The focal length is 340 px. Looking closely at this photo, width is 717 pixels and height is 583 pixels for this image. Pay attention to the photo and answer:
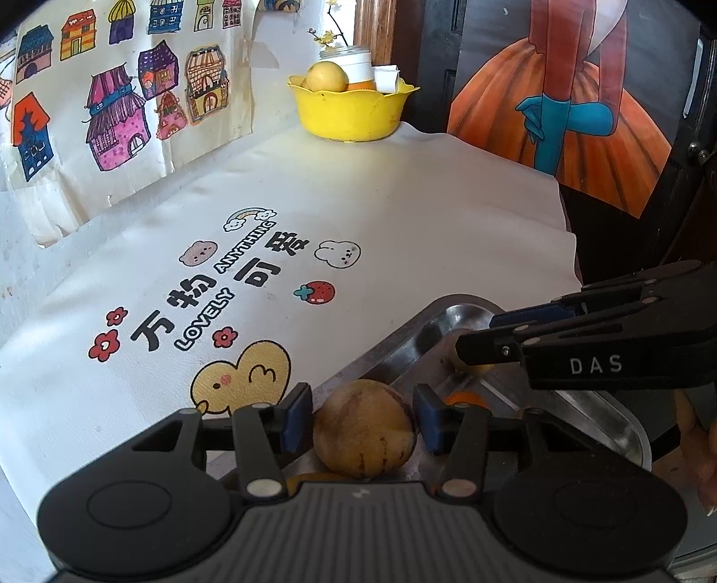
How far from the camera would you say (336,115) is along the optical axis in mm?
432

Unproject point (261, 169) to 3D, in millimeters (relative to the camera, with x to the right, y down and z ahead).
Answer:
(-137, -195, 411)

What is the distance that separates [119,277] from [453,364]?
30.0 cm

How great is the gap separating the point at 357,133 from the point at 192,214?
0.284 metres

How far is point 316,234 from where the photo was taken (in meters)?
0.314

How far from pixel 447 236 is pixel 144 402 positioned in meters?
0.306

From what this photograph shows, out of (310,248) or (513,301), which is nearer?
(513,301)

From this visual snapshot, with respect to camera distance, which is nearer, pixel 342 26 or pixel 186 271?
pixel 186 271

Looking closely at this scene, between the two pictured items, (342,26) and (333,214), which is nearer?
(333,214)

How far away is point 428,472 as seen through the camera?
154mm

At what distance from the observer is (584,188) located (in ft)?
2.248

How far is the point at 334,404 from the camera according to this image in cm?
12.3

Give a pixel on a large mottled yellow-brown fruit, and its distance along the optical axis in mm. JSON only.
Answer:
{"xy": [362, 428], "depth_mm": 113}

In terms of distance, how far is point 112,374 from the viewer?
0.621 ft

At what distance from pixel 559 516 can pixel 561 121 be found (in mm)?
869

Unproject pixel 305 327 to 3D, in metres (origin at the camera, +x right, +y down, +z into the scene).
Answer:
(-0.040, 0.011, 0.236)

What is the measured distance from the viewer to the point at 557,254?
1.060ft

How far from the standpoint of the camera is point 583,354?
93mm
